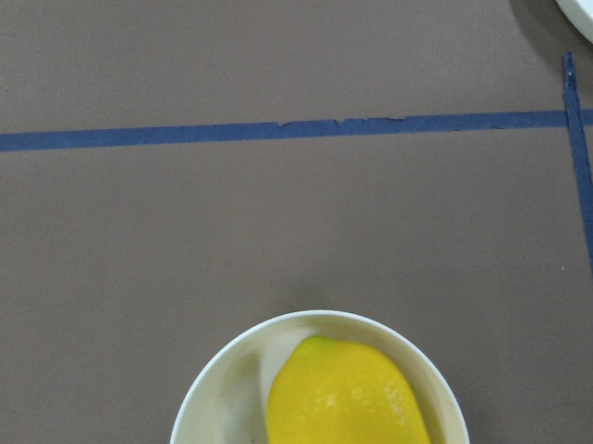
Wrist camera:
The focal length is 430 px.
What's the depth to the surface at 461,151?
0.237m
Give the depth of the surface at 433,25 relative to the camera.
0.246m
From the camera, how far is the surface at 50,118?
0.233m
